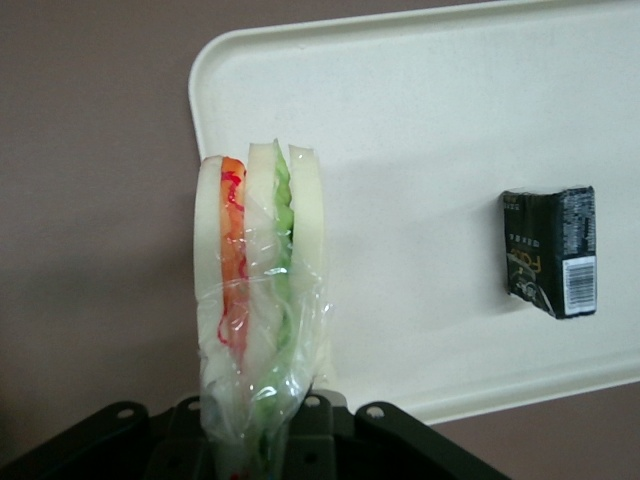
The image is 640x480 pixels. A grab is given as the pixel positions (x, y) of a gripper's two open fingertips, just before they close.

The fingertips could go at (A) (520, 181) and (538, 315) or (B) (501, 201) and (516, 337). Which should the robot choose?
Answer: A

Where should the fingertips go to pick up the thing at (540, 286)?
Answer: [[522, 180], [544, 315]]

